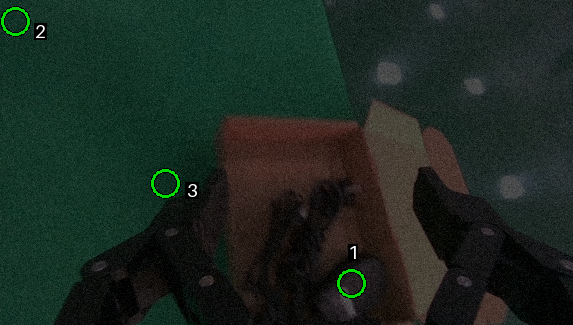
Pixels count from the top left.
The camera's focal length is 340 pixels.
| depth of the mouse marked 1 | 35.3 centimetres |
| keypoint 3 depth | 36.1 centimetres |
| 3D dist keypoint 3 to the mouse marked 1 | 22.2 centimetres |
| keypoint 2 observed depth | 37.3 centimetres |
